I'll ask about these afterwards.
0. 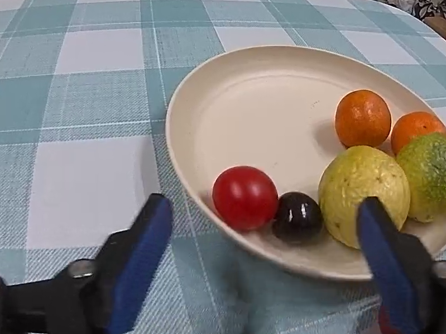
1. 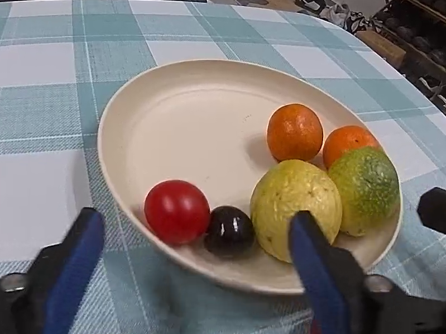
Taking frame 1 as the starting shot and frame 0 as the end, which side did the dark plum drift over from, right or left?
left
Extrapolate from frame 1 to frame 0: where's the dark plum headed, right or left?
right
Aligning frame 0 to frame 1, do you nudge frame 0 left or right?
left
